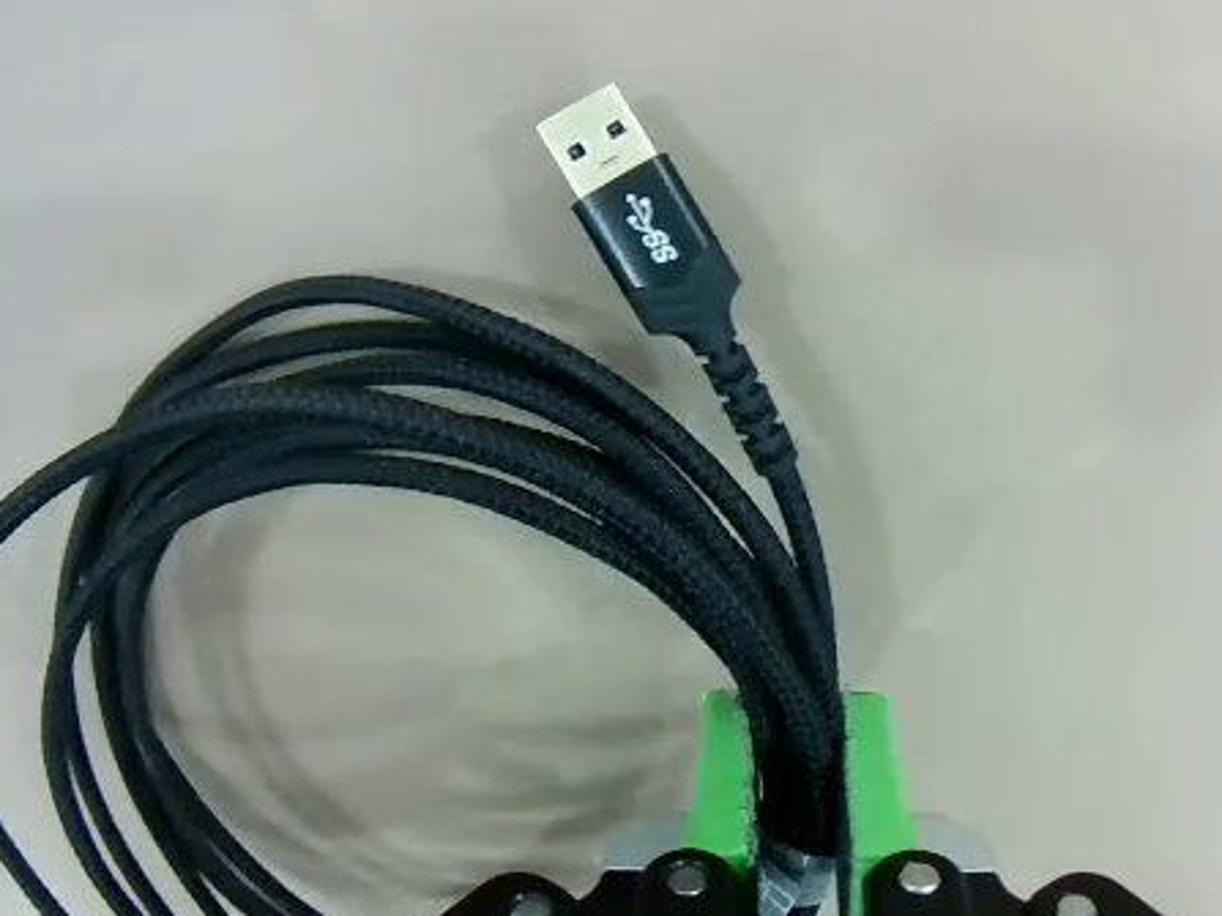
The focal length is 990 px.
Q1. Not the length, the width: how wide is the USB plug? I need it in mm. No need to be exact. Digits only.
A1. 14

